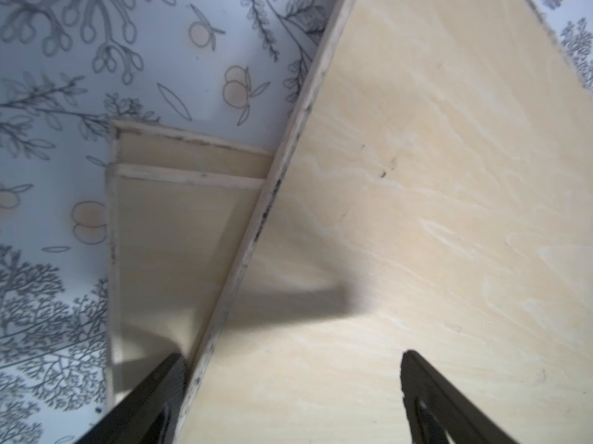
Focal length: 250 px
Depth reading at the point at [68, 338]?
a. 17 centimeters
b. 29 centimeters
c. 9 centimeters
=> c.
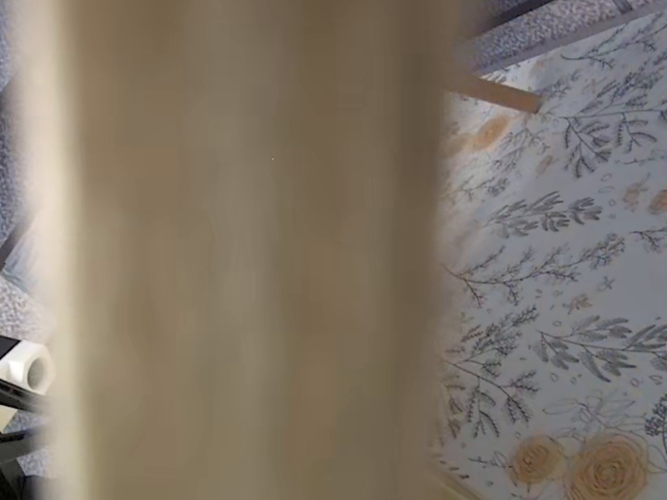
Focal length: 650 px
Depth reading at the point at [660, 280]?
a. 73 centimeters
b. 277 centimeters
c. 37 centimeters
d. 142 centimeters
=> c.
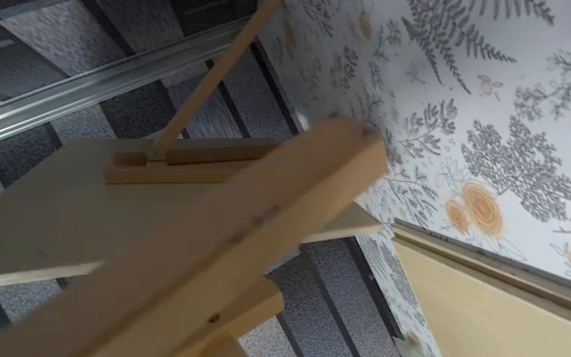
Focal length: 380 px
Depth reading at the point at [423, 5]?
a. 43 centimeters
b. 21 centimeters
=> b.
